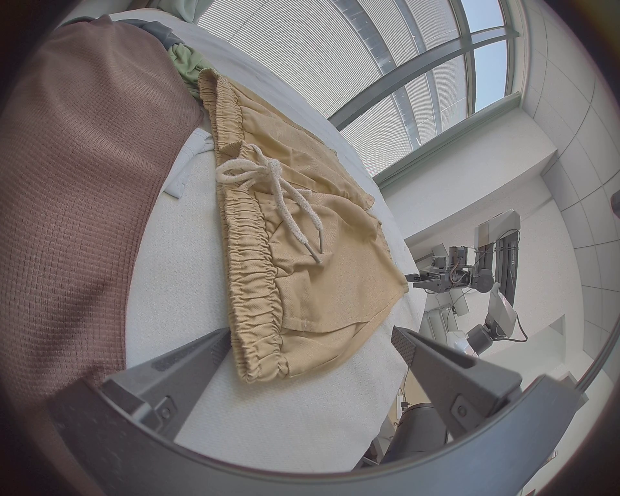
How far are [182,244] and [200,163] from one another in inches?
3.07

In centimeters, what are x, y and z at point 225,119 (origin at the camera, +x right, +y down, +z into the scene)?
(-8.4, -12.8, 13.0)

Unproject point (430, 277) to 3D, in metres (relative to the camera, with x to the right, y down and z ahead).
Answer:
(0.335, 0.081, 0.399)

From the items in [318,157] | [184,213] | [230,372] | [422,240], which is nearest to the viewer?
[230,372]

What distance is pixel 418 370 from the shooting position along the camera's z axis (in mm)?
61

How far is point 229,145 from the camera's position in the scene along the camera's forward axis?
126 mm

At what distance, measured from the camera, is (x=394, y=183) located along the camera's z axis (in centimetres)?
198.8

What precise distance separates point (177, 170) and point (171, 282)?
0.259 ft

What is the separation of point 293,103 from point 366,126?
3.927 ft

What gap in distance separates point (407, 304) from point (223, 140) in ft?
1.741

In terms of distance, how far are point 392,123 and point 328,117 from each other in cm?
68.1

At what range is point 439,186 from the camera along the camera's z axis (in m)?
1.642

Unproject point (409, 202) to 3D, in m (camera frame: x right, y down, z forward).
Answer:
(1.266, -0.584, 1.892)

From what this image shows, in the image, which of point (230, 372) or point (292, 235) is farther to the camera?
point (292, 235)

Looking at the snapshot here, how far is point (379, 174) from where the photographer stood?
6.345 ft

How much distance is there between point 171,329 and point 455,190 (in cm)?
243.6

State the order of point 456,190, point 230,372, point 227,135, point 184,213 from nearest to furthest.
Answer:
point 230,372
point 184,213
point 227,135
point 456,190

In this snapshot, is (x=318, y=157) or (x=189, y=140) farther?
(x=318, y=157)

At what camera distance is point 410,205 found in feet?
6.188

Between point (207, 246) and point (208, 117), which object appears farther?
point (208, 117)

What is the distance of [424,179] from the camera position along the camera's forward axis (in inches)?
68.81

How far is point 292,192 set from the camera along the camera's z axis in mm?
139

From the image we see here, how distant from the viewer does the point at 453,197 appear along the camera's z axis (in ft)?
5.102
